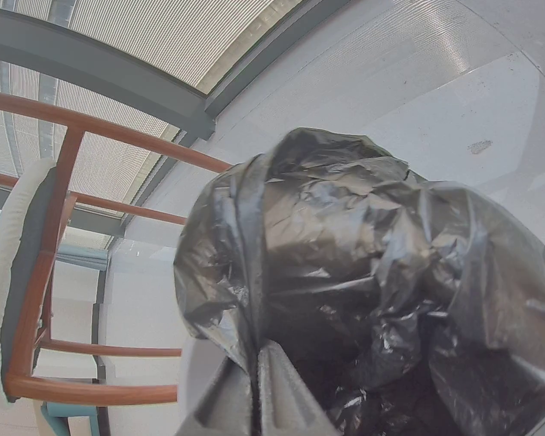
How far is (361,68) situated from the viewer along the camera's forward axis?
14.84 inches

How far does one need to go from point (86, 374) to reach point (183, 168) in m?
2.345

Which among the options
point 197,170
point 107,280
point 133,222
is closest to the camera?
point 197,170

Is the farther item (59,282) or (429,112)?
(59,282)

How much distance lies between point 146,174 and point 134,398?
46.23 inches

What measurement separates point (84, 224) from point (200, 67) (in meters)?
1.356

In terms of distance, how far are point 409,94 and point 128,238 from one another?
5.253 ft

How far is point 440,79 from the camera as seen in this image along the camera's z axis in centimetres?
26.8

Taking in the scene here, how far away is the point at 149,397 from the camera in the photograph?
215 mm

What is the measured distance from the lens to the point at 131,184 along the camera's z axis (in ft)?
3.852

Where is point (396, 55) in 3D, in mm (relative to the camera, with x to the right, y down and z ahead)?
(229, -295, 325)

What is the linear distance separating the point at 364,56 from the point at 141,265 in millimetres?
1204

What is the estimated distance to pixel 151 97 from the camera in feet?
1.970

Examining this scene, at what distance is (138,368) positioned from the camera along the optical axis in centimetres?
83.3

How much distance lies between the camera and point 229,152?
649 mm

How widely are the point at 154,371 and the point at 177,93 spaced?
3.469ft

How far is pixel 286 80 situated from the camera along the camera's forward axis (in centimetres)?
53.4

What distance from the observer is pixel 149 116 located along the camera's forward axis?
79.5 cm

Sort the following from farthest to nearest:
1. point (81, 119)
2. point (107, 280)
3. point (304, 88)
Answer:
point (107, 280) > point (304, 88) > point (81, 119)

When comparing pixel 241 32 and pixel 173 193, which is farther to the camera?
pixel 173 193

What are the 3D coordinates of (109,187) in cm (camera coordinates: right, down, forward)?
(-99.5, -19.6, 115.7)

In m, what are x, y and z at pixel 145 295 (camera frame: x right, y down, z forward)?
(-0.589, 0.358, 0.900)

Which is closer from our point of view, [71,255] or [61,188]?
[61,188]
